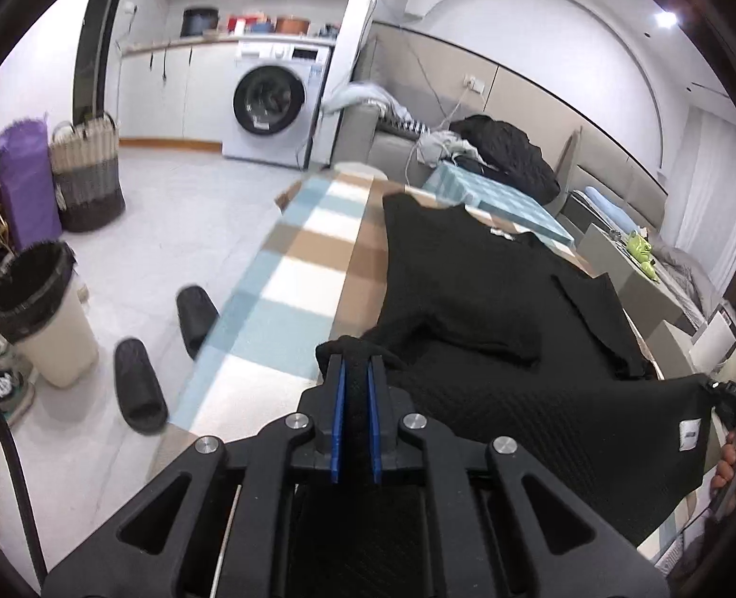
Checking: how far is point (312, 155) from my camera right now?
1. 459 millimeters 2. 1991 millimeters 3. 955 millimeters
2.
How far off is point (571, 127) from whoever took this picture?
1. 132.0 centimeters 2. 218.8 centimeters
2.
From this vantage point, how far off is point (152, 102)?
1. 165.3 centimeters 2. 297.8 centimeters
1.
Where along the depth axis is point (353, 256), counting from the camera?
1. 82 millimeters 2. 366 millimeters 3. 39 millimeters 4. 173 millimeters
2.
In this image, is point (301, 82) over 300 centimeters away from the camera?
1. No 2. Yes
1.
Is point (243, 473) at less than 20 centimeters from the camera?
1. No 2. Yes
2.
